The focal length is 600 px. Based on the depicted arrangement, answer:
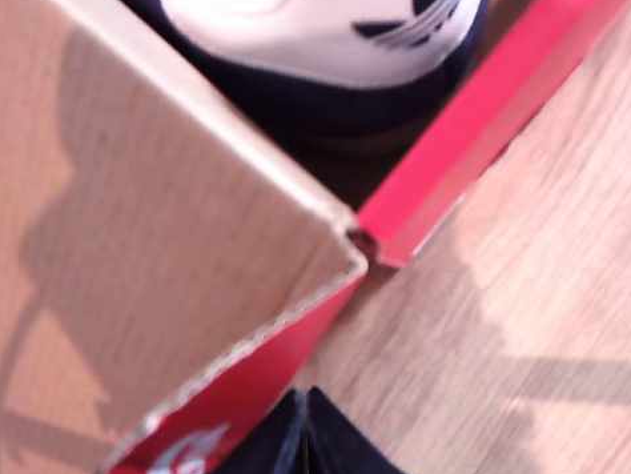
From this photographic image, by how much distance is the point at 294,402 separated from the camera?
4.71 inches

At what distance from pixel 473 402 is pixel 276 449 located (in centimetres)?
10.8

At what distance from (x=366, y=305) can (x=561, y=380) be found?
0.206ft

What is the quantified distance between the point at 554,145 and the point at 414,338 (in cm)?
7.3

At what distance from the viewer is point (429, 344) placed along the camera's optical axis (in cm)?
19.3

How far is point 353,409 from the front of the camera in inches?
7.73

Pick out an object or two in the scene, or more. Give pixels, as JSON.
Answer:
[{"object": "navy suede sneaker", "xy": [341, 28]}]

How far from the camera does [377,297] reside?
0.650 feet

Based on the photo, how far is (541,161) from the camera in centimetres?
19.2

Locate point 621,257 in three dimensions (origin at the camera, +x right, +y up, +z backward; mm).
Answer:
(91, -6, -185)

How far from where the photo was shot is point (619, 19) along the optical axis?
191mm

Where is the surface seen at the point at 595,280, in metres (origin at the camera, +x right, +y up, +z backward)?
(0.084, -0.013, -0.186)

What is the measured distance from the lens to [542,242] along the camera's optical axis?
7.46 inches

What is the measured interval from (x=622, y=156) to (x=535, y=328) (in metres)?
0.06

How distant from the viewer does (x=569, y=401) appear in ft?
0.60
